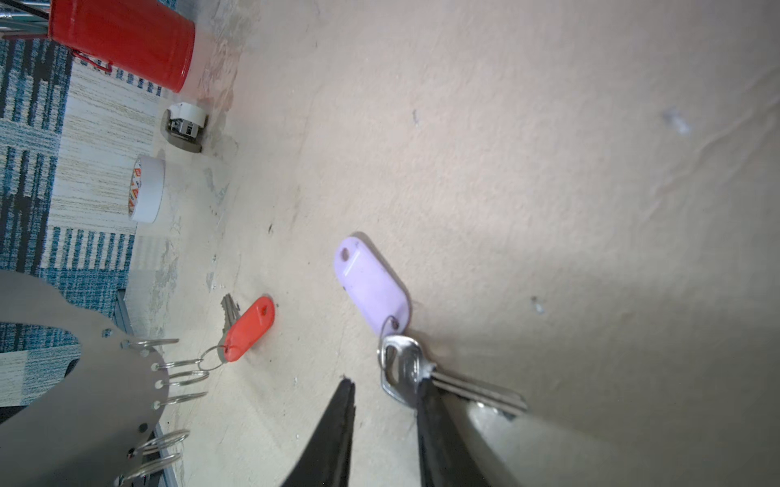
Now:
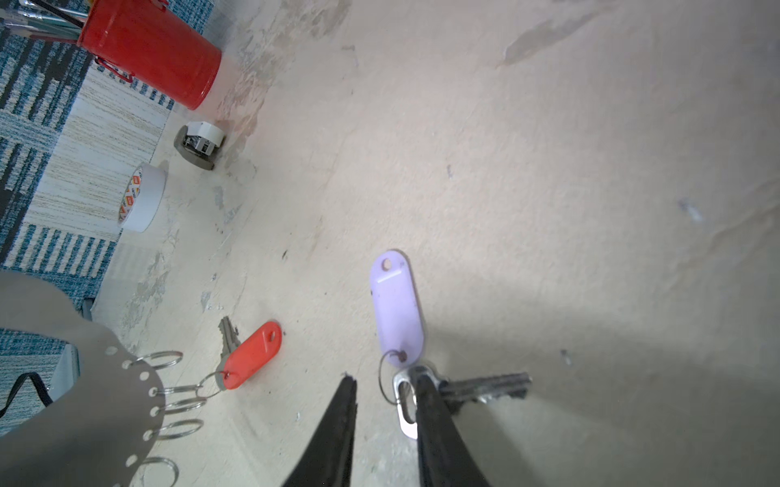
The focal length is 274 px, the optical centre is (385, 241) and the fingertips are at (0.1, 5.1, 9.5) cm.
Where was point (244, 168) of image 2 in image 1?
[227, 145]
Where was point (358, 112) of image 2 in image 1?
[323, 66]
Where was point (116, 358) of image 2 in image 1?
[113, 340]
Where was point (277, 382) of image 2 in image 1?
[276, 350]
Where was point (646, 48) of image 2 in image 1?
out of view
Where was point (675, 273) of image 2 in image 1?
[655, 199]
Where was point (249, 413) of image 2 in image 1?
[255, 380]
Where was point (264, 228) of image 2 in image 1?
[250, 204]
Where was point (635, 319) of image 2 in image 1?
[609, 256]
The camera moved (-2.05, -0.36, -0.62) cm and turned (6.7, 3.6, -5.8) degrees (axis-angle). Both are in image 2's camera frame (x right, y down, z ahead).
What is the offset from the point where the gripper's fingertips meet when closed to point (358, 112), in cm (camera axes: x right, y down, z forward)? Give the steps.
In image 1: (323, 66)
Lens distortion: small
Without the rotation = (323, 66) rotated by (-6.7, -3.6, 5.8) degrees = (325, 100)
Shift in x = 325 - 358 = -33 px
Pixels from centre = 325 - 385 = -60 px
Depth = (focal length * move right - pixels from centre * move ahead) / shift = (274 * (-2.05) - (-60) * (-0.62)) / (-33) = (-561.7 - 37.2) / (-33) = -598.9 / (-33) = 18.1 cm
Right of the camera ≈ -1.8 cm
Down from the camera ≈ -8.0 cm
From the fingertips = (right, down, depth) - fingertips = (-1.8, -8.0, 18.1) - (0.1, 5.1, 9.5) = (-1.9, -13.1, 8.6) cm
If I closed now, would that point be between the fingertips? no
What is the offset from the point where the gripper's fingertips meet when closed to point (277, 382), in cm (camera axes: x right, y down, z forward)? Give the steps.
In image 1: (276, 350)
Lens distortion: small
Without the rotation = (276, 350) rotated by (-6.7, -3.6, 5.8) degrees = (236, 379)
Shift in x = 236 - 277 = -41 px
Pixels from centre = 236 - 385 = -149 px
Depth = (focal length * move right - pixels from centre * move ahead) / shift = (274 * (-2.05) - (-149) * (-0.62)) / (-41) = (-561.7 - 92.38) / (-41) = -654.08 / (-41) = 16.0 cm
Right of the camera ≈ -6.3 cm
Down from the camera ≈ 7.7 cm
From the fingertips = (right, down, depth) - fingertips = (-6.3, 7.7, 16.0) - (0.1, 5.1, 9.5) = (-6.4, 2.6, 6.5) cm
If I closed now, would that point be between the fingertips? no
